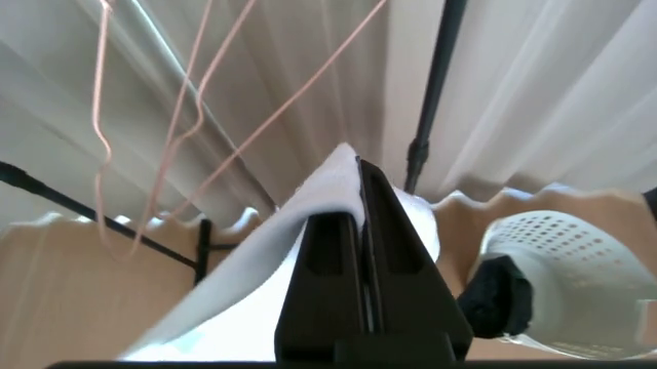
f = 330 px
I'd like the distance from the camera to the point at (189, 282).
1.351 metres.

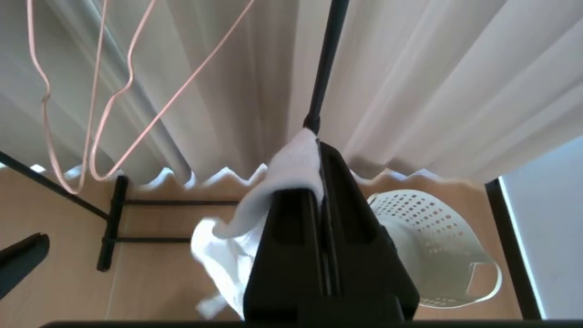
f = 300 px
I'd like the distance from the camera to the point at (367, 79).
0.785 metres.

